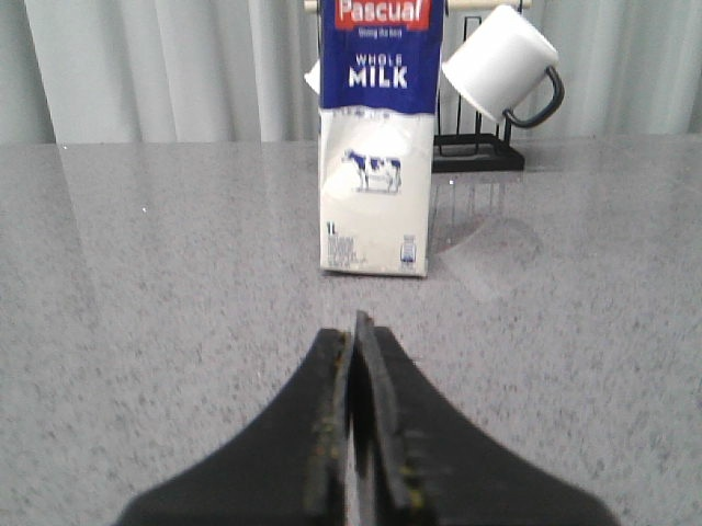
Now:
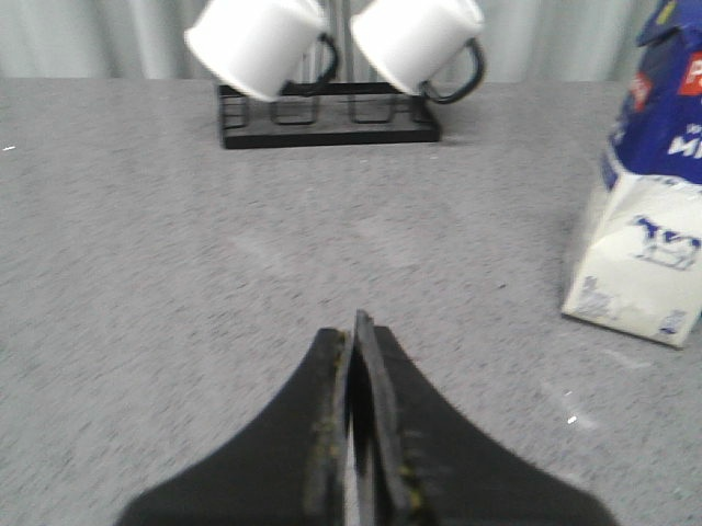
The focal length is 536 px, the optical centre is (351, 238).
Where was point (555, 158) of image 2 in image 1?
[640, 179]
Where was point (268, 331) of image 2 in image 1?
[371, 277]
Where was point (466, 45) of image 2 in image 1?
[545, 73]
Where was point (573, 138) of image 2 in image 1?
[656, 167]
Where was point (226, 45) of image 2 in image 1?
hidden
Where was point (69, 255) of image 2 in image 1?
[200, 234]
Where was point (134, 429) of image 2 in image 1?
[257, 330]
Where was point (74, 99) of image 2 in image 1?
[201, 152]
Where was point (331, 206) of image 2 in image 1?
hidden
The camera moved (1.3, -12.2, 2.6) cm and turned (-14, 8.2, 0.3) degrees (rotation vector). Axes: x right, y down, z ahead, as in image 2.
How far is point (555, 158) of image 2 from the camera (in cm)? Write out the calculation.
Same point in image 1: (640, 179)
Lens distortion: small
Corrected for the turn = (640, 179) rotated by (14, -8.2, -0.3) degrees = (560, 47)
Parallax in y = 47 - 158 = -111 px
Pixels from centre = 47 - 238 = -191 px
Depth = (focal length * move down - pixels from centre * move ahead) / parallax = (536 * (-12.2) - (-191) * 2.6) / (-111) = (-6539.2 - (-496.6)) / (-111) = -6042.6 / (-111) = 54.4 cm
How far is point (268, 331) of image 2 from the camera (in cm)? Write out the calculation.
Same point in image 1: (371, 277)
Lens distortion: small
Corrected for the turn = (371, 277) rotated by (14, -8.2, -0.3) degrees = (293, 145)
Parallax in y = 145 - 331 = -186 px
Pixels from centre = 145 - 238 = -93 px
Depth = (focal length * move down - pixels from centre * move ahead) / parallax = (536 * (-12.2) - (-93) * 2.6) / (-186) = (-6539.2 - (-241.8)) / (-186) = -6297.4 / (-186) = 33.9 cm
